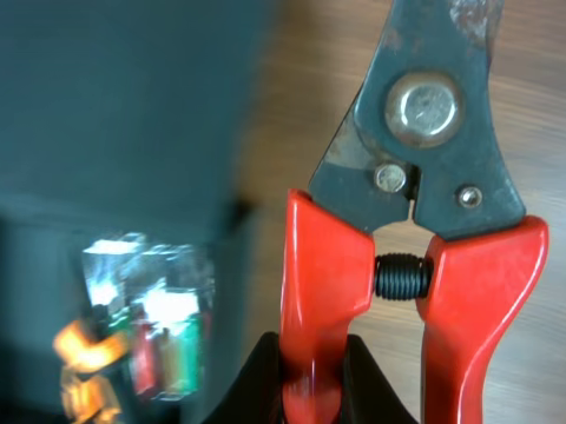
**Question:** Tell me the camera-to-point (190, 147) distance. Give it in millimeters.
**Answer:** 164

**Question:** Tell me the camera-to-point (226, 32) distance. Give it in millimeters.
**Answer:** 174

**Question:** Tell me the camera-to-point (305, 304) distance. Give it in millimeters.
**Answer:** 78

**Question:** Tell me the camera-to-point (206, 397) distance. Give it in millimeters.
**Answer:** 256

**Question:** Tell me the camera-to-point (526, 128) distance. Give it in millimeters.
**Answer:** 195

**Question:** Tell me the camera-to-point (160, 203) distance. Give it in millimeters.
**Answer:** 162

